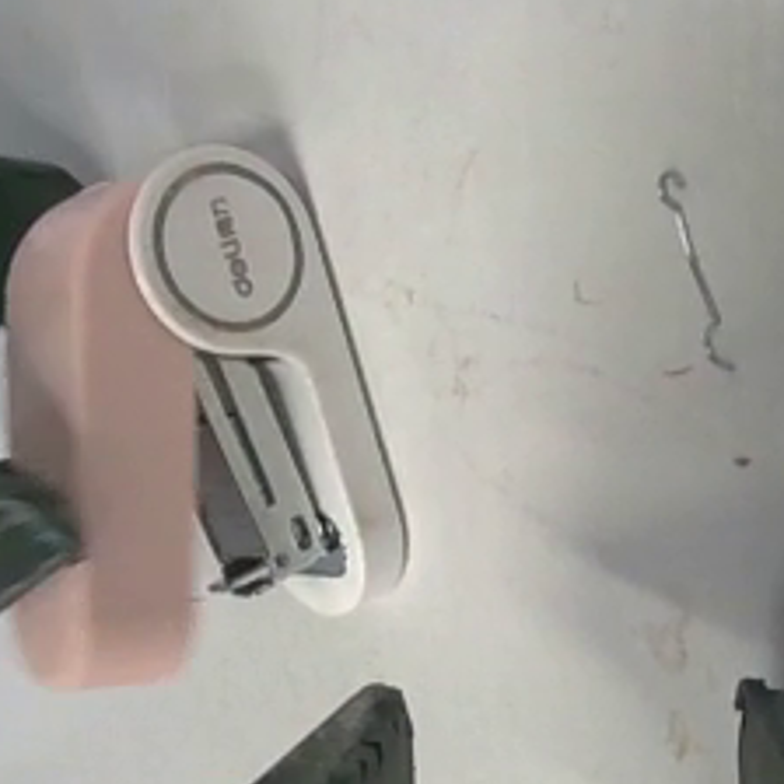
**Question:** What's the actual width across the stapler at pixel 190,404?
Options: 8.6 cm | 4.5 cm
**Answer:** 4.5 cm

